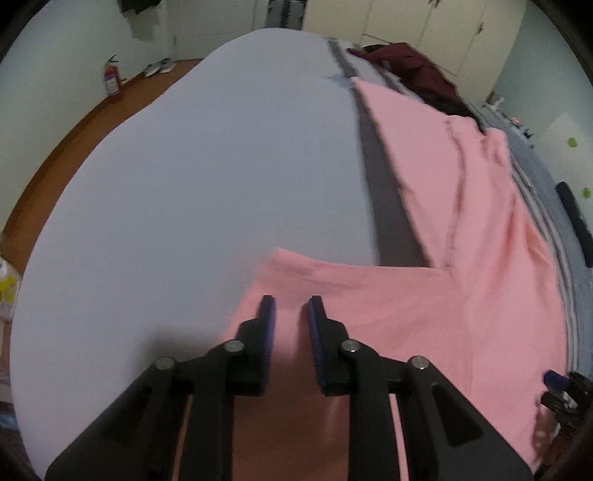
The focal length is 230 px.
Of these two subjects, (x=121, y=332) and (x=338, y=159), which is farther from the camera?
(x=338, y=159)

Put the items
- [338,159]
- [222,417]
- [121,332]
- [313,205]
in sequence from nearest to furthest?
1. [222,417]
2. [121,332]
3. [313,205]
4. [338,159]

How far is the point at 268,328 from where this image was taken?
9.1 centimetres

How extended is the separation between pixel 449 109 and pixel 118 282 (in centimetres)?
63.5

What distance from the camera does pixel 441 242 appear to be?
0.155 meters

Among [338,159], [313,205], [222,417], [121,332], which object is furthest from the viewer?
[338,159]

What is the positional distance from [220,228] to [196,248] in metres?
0.021

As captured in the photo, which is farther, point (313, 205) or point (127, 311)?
point (313, 205)

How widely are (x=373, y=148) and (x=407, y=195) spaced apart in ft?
0.239

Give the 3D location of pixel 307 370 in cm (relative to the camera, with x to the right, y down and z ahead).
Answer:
(0.8, 6.4, 10.2)

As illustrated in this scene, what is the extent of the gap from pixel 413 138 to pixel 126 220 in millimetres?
317

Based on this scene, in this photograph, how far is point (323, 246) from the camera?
149mm

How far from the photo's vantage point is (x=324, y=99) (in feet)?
0.881

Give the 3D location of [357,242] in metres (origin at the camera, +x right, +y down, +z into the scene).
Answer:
(0.046, 0.000, 0.154)

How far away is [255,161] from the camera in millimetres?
183

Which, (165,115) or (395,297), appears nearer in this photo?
(395,297)

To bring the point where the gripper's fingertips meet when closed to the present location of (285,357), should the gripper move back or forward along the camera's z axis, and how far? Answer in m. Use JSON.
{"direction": "back", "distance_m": 0.026}

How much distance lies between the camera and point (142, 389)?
51 millimetres

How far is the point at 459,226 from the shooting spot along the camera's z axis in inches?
6.48

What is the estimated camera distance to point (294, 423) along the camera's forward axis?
89 mm

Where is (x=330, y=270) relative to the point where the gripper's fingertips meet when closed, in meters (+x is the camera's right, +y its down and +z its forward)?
(0.023, -0.019, 0.000)

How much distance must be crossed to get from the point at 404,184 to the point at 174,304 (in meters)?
0.205

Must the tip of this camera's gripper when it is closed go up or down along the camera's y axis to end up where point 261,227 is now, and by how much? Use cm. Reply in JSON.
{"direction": "up", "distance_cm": 4.5}

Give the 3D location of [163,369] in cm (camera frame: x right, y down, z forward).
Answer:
(-4.5, 4.5, 6.2)

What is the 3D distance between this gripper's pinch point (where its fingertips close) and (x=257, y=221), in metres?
0.058

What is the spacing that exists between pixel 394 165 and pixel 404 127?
0.352ft

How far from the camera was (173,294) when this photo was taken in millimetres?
120
